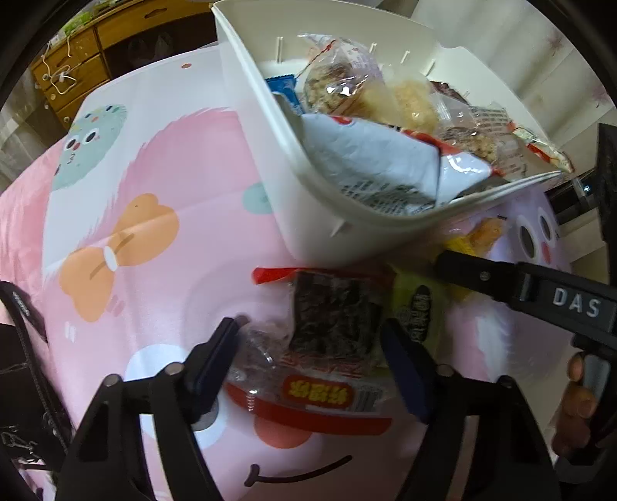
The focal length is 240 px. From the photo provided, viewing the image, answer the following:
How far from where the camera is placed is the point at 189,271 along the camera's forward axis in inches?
4.98

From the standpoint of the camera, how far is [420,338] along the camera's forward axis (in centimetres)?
12.1

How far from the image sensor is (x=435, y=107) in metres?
0.156

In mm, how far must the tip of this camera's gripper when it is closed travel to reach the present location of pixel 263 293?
29

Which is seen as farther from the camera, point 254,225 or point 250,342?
point 254,225

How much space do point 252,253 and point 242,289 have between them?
0.86 inches

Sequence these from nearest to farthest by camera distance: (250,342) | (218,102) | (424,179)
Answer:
(424,179) < (250,342) < (218,102)

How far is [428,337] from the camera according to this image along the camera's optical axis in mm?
122

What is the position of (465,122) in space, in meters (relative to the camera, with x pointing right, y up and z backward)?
(0.129, 0.114, -0.137)

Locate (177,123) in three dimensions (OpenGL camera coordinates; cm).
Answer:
(-11.0, 11.6, -15.4)

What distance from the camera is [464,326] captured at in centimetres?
14.7

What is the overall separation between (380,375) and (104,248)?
0.618 ft

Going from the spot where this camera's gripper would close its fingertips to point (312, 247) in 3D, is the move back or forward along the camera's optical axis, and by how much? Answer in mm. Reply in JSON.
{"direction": "back", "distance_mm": 34}

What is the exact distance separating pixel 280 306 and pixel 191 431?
0.087 m

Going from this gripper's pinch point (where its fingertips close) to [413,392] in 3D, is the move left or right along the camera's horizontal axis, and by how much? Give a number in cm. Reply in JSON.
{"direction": "right", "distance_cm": 3.8}

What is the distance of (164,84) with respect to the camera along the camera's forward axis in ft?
0.547

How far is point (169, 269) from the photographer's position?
124 mm

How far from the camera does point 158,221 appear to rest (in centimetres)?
13.1

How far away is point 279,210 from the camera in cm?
11.6

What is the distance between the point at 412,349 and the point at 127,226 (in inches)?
7.03

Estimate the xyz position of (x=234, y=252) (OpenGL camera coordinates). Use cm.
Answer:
(-4.2, 0.5, -13.4)

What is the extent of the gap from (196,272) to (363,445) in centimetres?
14.9

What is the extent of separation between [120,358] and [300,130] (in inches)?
6.12

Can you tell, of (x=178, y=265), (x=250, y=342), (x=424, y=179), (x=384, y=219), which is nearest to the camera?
(x=384, y=219)

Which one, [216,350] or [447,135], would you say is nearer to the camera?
[216,350]

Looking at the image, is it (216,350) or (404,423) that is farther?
(404,423)

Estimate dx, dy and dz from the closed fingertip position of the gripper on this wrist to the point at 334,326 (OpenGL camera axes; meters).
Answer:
(0.013, 0.004, 0.023)
